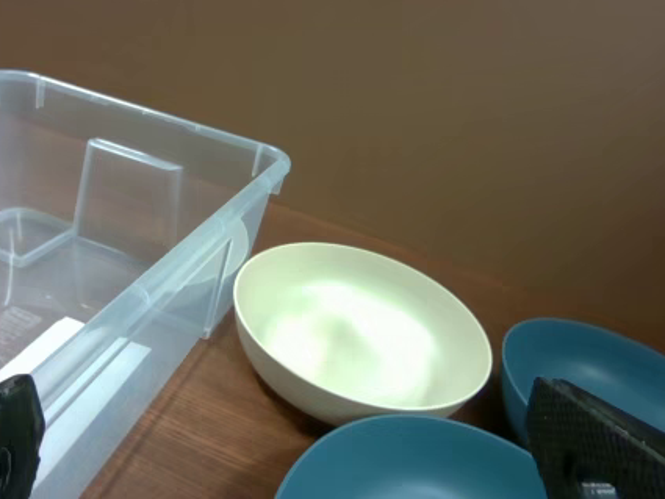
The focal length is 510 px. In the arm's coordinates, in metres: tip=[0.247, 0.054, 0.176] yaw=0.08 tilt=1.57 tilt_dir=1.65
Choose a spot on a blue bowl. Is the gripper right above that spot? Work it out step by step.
Blue bowl: at (560, 349)
Where the gripper would land: below the image
Gap right in the image: about 0.275 m
Gap up in the image: about 0.285 m
Image right, in the arm's axes = (cos(yaw), sin(yaw)) = (cos(0.08), sin(0.08)) = (0.997, 0.080)
Image up, in the arm's axes = (-sin(yaw), cos(yaw)) = (-0.080, 0.997)
Move = gap right * image right + gap up * image up = 0.275 * (0.997, 0.080) + 0.285 * (-0.080, 0.997) = (0.251, 0.306) m
Target = tip + move = (0.247, 0.054) + (0.251, 0.306) = (0.498, 0.360) m
Distance to move = sqrt(0.251^2 + 0.306^2) = 0.396 m
Lined up (within 0.02 m)? 0.396 >= 0.02, so no
